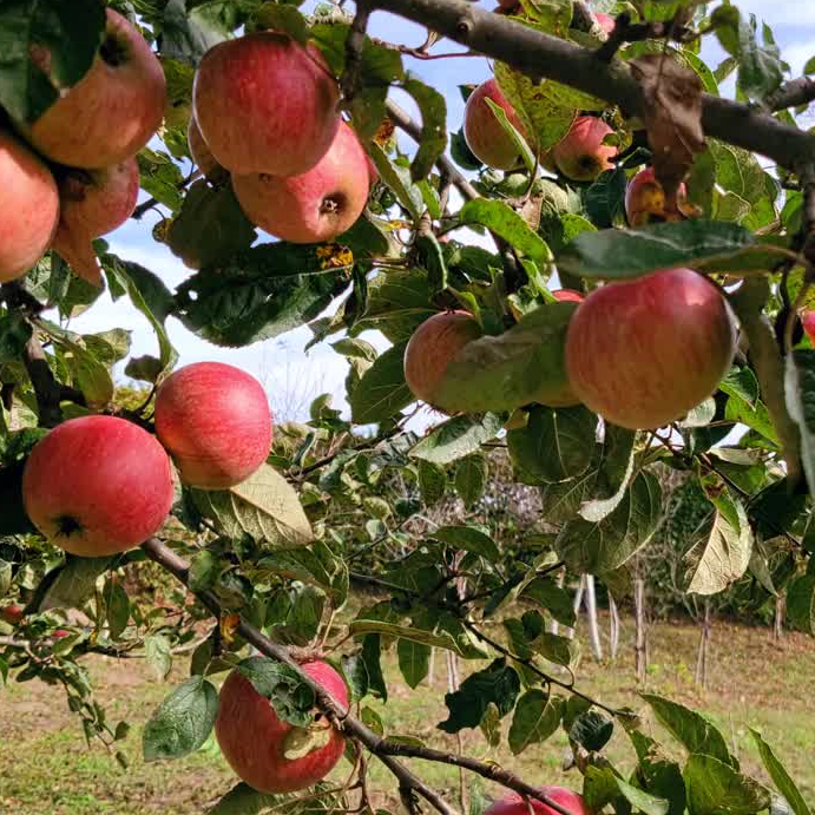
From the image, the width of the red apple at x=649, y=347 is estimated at 3.1 in.
